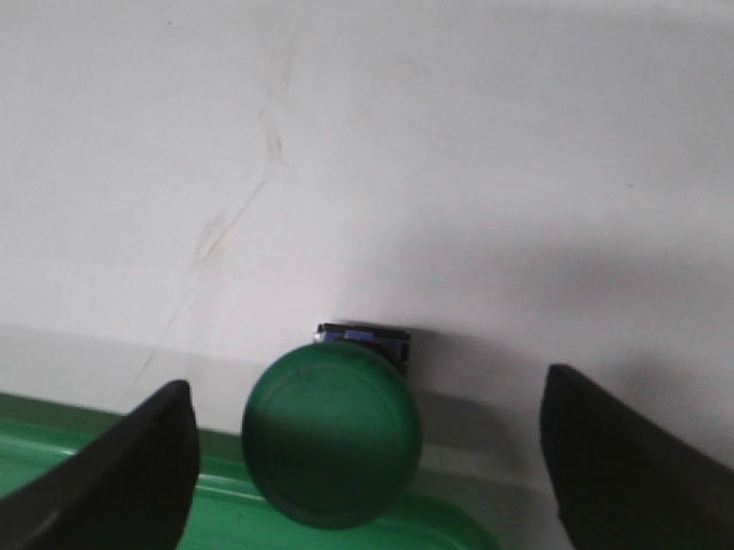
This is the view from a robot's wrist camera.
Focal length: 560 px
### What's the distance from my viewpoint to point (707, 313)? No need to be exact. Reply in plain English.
From the lens, point (707, 313) is about 19 centimeters away.

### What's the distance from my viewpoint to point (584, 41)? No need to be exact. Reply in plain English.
From the lens, point (584, 41) is about 20 centimeters away.

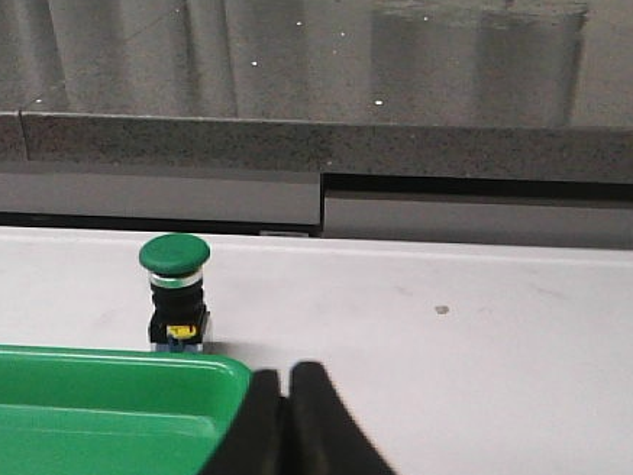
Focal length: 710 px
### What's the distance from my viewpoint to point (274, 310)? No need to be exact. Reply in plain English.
From the lens, point (274, 310) is about 47 centimeters away.

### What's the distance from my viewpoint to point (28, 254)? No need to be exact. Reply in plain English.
From the lens, point (28, 254) is about 53 centimeters away.

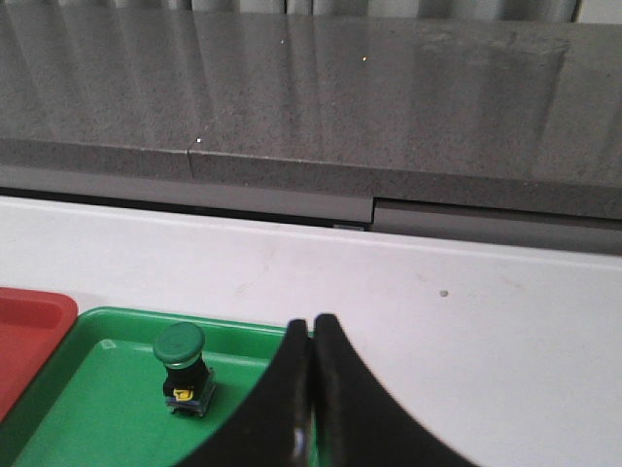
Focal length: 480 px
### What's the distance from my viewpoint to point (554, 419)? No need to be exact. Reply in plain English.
From the lens, point (554, 419) is about 40 centimeters away.

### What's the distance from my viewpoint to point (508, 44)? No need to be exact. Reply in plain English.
From the lens, point (508, 44) is about 86 centimeters away.

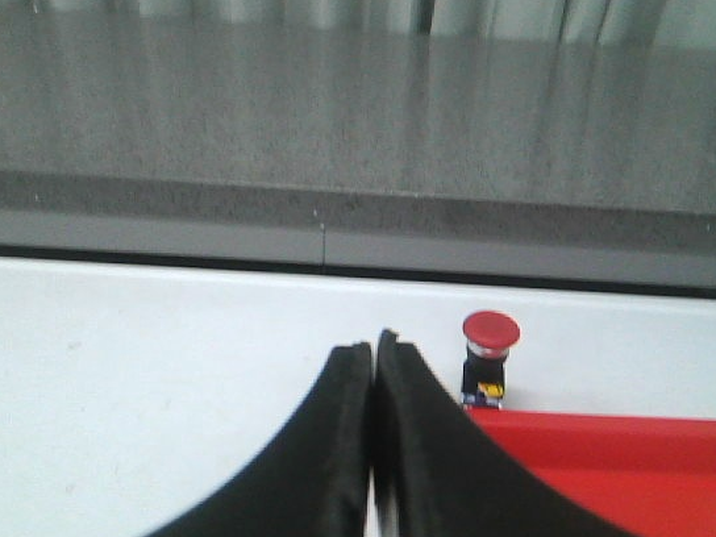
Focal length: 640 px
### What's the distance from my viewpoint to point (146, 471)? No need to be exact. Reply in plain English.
From the lens, point (146, 471) is about 43 centimeters away.

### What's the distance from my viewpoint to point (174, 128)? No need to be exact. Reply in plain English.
From the lens, point (174, 128) is about 66 centimeters away.

